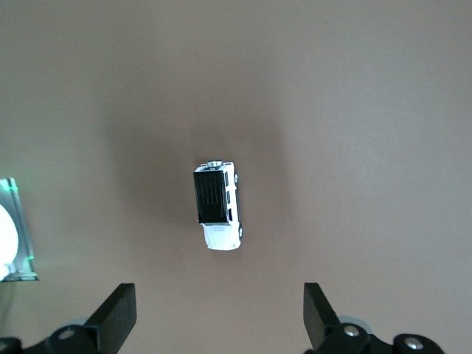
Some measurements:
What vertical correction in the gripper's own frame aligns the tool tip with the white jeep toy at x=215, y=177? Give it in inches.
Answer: 1.9 up
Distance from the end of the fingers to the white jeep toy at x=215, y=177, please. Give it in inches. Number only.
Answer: 8.4
